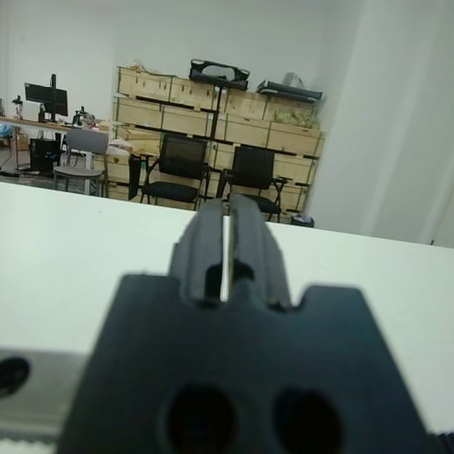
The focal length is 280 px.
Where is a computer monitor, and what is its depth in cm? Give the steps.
Location: (38, 94)
Opposite edges: (25, 95), (66, 103)
Apparent size = √((66 − 25)² + (103 − 95)²) = 42 px
True size ≈ 42.6 cm
Depth = focal length × true size ÷ apparent size = 280 × 42.6 ÷ 42 = 284.0 cm
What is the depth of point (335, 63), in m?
2.665
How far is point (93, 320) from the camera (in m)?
0.254
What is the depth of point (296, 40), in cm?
305.4
